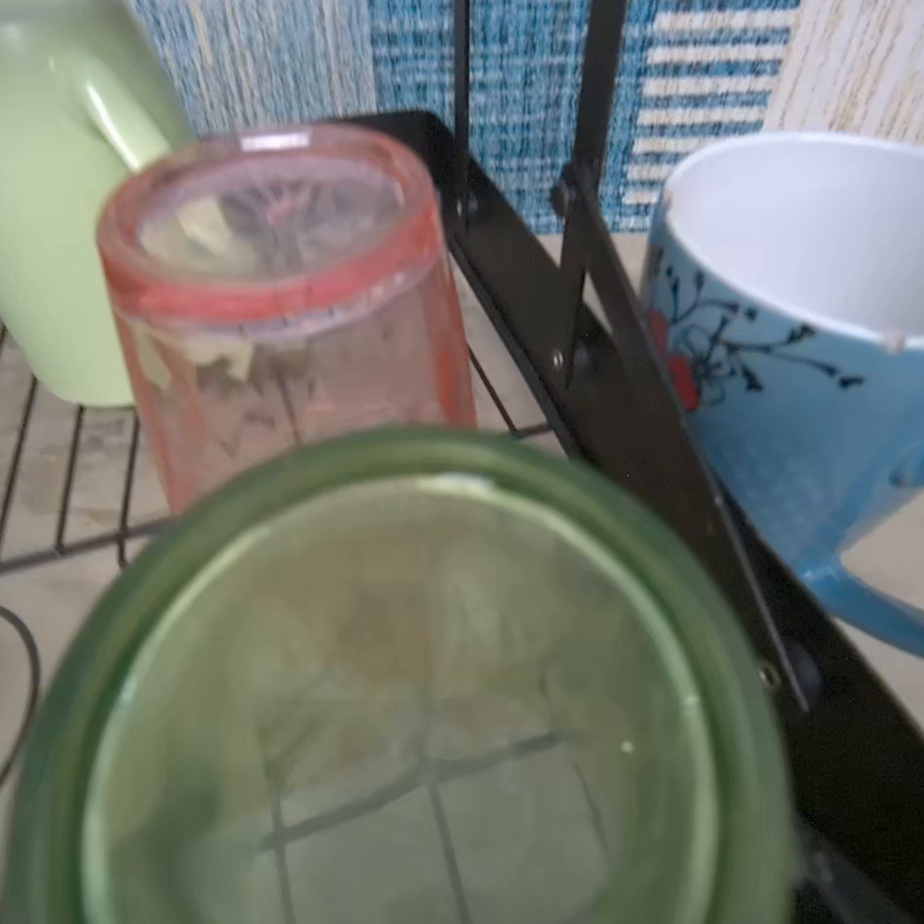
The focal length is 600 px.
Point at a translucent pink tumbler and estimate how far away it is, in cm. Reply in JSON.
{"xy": [252, 340], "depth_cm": 10.1}
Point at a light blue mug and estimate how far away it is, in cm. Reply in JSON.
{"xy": [867, 288], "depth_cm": 16.1}
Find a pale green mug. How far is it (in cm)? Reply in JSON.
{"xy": [45, 106], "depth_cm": 15.7}
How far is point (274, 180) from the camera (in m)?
0.13
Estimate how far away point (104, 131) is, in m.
0.16
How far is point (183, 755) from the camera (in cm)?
7.0
